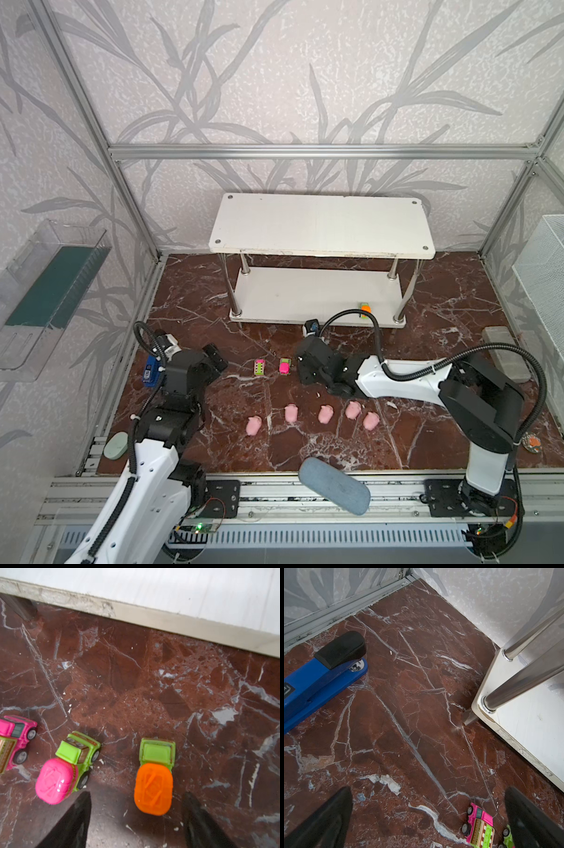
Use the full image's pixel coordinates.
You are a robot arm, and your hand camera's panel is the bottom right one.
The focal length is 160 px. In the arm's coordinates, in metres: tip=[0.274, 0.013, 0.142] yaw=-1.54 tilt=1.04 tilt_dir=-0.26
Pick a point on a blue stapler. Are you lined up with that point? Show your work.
Blue stapler: at (308, 684)
Spot straight below the gripper: (382, 800)
Gap right in the image ≈ -0.106 m
Gap up in the image ≈ 0.107 m
Image right, in the arm's axes = (cos(yaw), sin(yaw)) = (cos(-1.54), sin(-1.54)) = (0.031, -1.000)
Image up, in the arm's axes = (-sin(yaw), cos(yaw)) = (1.000, 0.031)
Move = gap right × image right + gap up × image up = -0.106 × (0.031, -1.000) + 0.107 × (1.000, 0.031) = (0.104, 0.109) m
New position = tip + move = (0.274, 0.013) + (0.104, 0.109) = (0.378, 0.122) m
Length of the move = √(0.104² + 0.109²) = 0.151 m
Lined up (within 0.02 m)? 0.151 ≥ 0.02, so no
